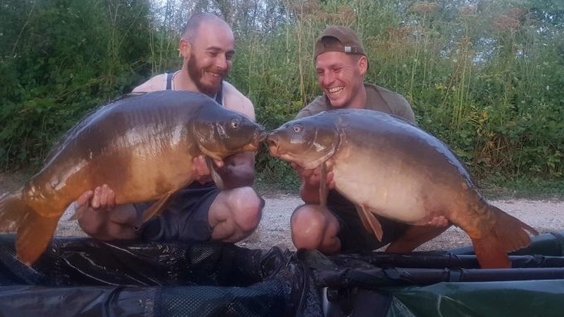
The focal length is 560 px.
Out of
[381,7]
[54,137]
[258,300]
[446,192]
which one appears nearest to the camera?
[258,300]

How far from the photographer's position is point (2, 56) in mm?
5428

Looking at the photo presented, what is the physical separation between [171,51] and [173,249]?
157 inches

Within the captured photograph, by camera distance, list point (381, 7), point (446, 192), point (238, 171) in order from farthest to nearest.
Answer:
point (381, 7)
point (238, 171)
point (446, 192)

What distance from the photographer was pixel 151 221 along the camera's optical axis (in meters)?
2.18

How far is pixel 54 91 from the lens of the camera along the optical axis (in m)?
5.34

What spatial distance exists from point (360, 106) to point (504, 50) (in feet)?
14.1

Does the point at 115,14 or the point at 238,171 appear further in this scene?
the point at 115,14

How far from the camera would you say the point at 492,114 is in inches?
210

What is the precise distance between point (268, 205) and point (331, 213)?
2131mm

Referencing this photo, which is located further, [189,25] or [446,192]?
[189,25]

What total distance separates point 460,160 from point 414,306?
70 centimetres

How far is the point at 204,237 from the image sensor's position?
221 cm

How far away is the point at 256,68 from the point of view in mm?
5630

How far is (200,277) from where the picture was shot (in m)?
1.94

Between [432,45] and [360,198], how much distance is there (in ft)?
15.0

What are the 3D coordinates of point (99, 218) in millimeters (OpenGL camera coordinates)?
(-659, -216, -2052)

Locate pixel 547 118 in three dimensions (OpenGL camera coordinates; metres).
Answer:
(2.54, 0.38, -5.31)

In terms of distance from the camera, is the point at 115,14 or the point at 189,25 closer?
the point at 189,25

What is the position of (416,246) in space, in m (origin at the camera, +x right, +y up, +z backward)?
(0.51, -0.33, -2.10)

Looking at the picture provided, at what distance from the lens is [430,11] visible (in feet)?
19.4

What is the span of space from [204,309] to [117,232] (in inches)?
36.5

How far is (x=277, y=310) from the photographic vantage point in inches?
53.5
